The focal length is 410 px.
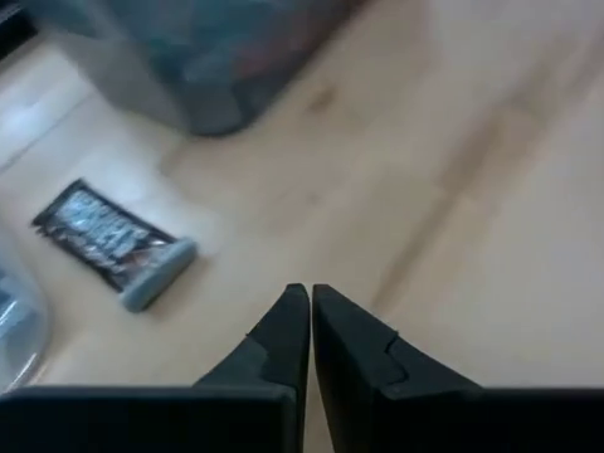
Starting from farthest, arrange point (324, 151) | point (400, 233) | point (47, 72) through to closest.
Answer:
1. point (47, 72)
2. point (324, 151)
3. point (400, 233)

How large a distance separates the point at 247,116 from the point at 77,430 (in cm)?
15.5

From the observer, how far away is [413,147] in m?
0.15

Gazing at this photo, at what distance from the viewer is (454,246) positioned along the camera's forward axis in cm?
12.6

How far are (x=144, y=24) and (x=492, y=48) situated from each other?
0.442ft

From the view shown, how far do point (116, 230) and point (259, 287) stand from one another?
0.205 feet

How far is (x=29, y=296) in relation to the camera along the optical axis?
0.483 feet

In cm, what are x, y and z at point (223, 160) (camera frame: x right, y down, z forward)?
(-3.3, -2.8, 17.1)

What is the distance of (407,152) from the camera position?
15.0cm

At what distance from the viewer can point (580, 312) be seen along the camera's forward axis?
10.7 cm

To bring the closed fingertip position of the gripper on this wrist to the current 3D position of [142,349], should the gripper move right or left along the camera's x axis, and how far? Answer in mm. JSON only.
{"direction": "left", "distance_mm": 54}

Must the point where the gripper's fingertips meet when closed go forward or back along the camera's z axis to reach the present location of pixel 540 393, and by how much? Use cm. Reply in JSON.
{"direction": "back", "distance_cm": 7.3}

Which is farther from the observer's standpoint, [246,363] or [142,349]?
[142,349]

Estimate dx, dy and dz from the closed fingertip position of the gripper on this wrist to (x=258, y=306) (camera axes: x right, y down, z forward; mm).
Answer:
(-16, 5, 19)

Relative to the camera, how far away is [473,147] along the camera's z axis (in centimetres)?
14.4

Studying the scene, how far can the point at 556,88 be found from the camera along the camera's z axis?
0.492ft

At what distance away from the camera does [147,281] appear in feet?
0.44

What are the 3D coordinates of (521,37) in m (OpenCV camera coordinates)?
(0.088, -0.076, 0.170)

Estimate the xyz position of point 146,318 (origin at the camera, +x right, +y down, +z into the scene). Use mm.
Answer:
(-53, 32, 136)

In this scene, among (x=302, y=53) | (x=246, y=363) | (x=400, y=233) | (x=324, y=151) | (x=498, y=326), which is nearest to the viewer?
(x=246, y=363)

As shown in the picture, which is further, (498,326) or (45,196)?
(45,196)

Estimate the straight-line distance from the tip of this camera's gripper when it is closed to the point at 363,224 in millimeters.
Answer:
39

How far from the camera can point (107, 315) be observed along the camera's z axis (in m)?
0.14

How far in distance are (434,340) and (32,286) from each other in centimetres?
14.8

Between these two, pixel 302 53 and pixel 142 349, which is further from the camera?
pixel 302 53

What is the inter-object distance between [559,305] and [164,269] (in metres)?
0.12
